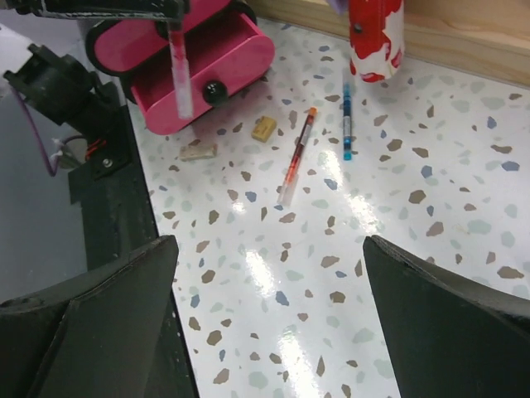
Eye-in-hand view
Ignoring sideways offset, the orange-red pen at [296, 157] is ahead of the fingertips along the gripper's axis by 228 mm.
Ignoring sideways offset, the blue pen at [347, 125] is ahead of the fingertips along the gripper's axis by 256 mm.
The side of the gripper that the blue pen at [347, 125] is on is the right.
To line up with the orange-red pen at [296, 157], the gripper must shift right.
